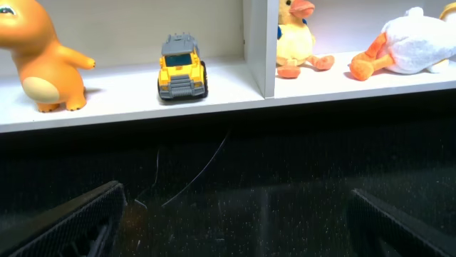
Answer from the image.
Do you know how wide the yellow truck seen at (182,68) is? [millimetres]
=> roughly 56 millimetres
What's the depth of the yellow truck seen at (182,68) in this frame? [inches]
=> roughly 11.1 inches
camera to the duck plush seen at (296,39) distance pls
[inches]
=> roughly 13.6 inches
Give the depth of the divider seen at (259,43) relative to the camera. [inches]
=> roughly 11.9 inches
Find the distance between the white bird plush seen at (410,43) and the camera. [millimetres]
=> roughly 293 millimetres
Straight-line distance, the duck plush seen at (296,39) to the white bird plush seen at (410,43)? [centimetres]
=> roughly 14.3 centimetres
